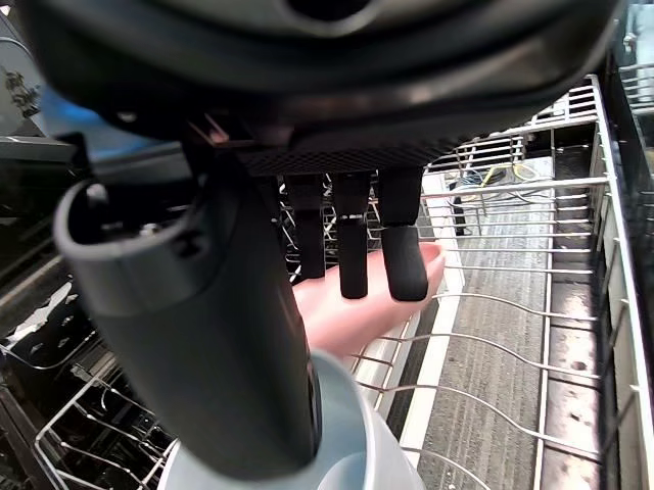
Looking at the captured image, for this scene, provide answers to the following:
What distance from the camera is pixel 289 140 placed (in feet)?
0.191

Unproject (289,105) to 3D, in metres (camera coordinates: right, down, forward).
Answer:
(-0.007, -0.023, 0.049)

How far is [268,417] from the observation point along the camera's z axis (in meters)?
0.073

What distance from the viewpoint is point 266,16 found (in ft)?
0.126

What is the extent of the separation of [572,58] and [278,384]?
0.272ft

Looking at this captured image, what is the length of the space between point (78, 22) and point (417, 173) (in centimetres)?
10.1

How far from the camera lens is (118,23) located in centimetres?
3.8

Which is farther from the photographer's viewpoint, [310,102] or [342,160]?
[342,160]

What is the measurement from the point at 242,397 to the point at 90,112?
5.9 centimetres

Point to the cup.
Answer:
(353,449)

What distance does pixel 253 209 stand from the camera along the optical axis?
0.063 meters

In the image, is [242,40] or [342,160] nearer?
[242,40]

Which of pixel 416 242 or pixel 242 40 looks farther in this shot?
pixel 416 242

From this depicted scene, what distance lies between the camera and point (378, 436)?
0.104 meters

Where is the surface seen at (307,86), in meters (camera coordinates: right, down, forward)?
(-0.004, -0.024, 0.046)

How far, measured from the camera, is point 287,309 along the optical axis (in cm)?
7.3

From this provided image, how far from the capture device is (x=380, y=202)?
0.130 meters

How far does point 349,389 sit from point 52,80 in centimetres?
14.7
